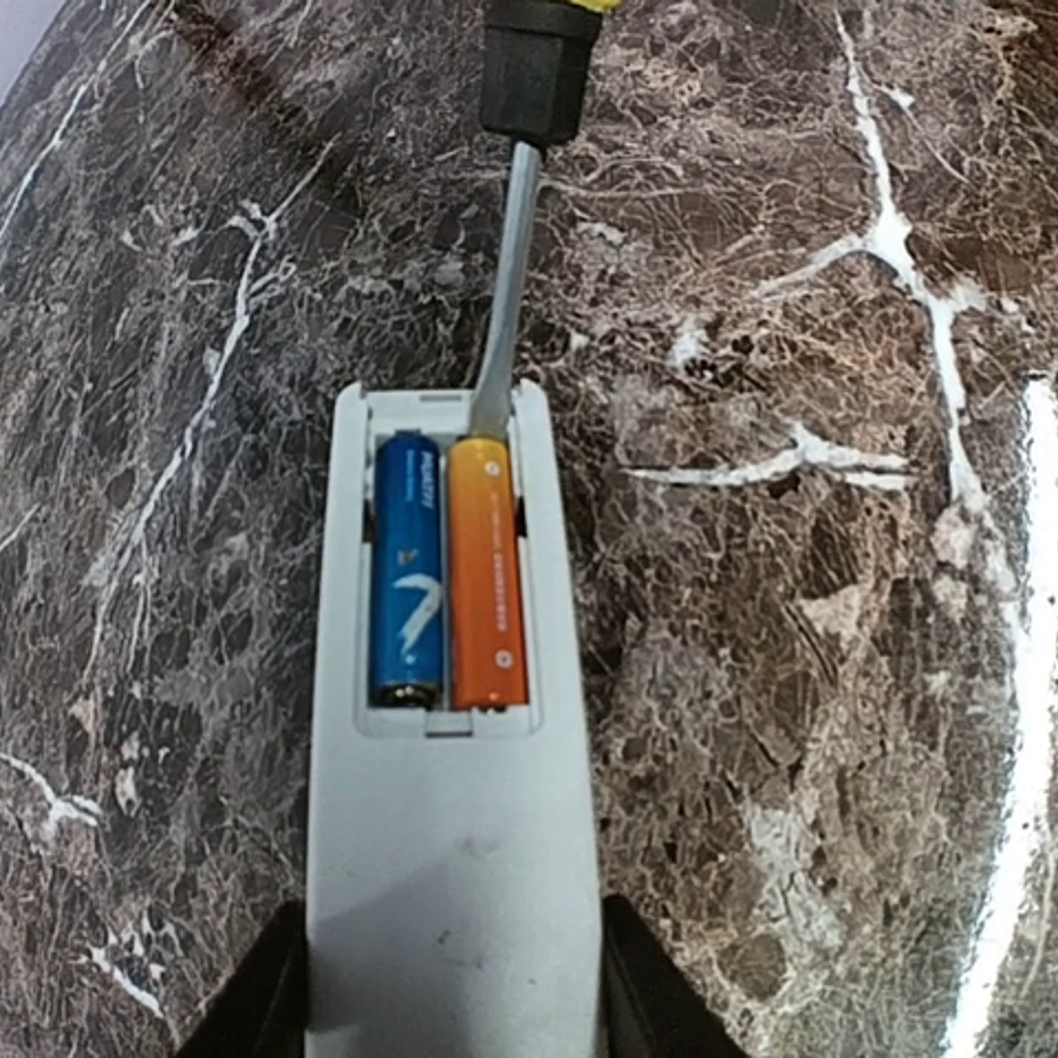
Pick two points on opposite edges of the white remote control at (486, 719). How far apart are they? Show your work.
Real size ≈ 3.4 cm
Edge pixels: (314, 719), (585, 719)
Size in the image = 585 − 314 = 271 px
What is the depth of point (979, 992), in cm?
11.9
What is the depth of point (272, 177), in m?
0.281
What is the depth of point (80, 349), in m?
0.308
